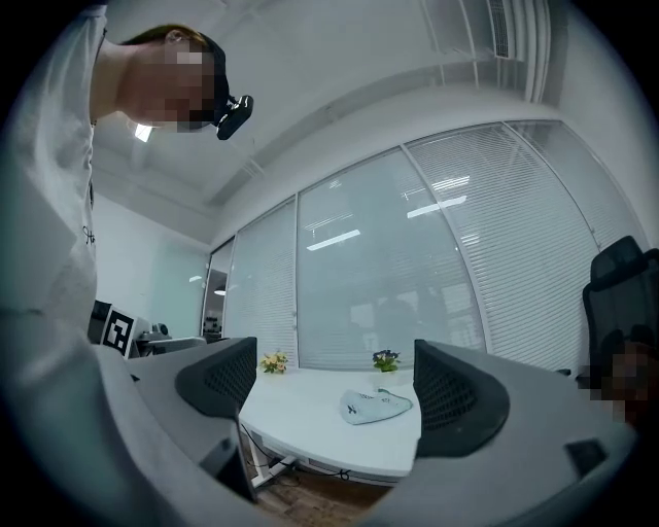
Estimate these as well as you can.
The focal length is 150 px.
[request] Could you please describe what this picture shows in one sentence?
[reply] A wide-angle view of an office shows a white table with two small potted flower arrangements and a pale, soft-looking item on it, with gripper jaws in the foreground, a person wearing a head-mounted device on the left, and glass partitions with blinds behind.
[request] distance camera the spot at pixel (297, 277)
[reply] 1.161 m
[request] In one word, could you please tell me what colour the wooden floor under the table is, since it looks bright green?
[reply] Brown
